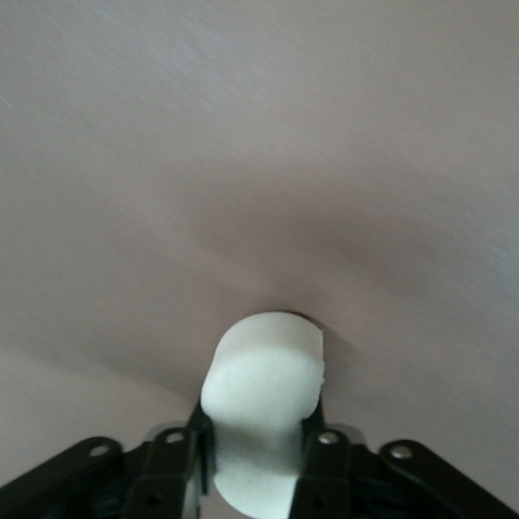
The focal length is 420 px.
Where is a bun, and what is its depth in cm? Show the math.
Location: (263, 415)
Endpoints: (200, 397), (302, 423)
Span in pixels = sqrt((302 - 200)**2 + (423 - 397)**2) = 105 px
Physical span ~ 3.3 cm
Depth = focal length * physical span / span in pixels = 420 * 3.3 / 105 = 13.2 cm
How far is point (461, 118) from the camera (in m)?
0.131
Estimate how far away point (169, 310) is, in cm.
15.4
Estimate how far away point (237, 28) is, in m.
0.128
